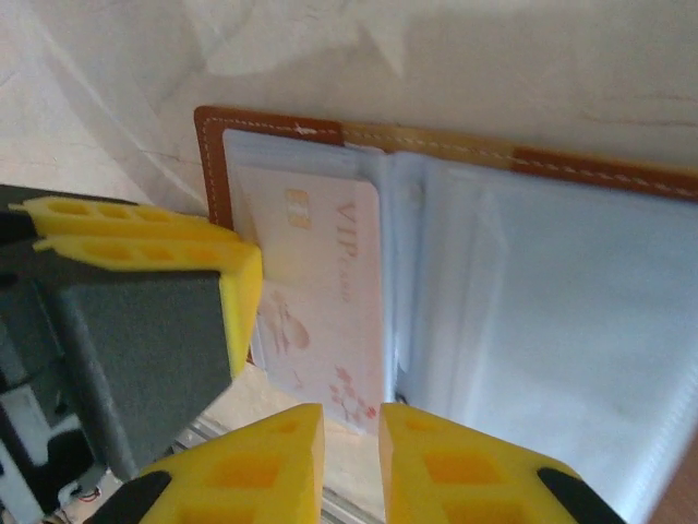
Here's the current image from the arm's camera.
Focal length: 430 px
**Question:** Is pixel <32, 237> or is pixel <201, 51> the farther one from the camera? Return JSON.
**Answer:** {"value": "pixel <201, 51>"}

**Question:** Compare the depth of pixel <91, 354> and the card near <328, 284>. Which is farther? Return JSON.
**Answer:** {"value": "card near <328, 284>"}

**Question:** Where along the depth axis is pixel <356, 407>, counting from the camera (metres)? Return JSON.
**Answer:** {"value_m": 0.142}

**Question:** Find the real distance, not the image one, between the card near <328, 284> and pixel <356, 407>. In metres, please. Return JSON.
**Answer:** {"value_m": 0.045}

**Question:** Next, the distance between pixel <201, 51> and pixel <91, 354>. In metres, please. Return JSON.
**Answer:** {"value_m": 0.094}

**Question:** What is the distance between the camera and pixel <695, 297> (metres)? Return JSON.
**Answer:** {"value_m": 0.076}

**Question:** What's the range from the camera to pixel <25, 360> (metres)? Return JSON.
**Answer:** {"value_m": 0.083}

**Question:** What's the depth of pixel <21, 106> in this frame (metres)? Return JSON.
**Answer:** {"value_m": 0.208}

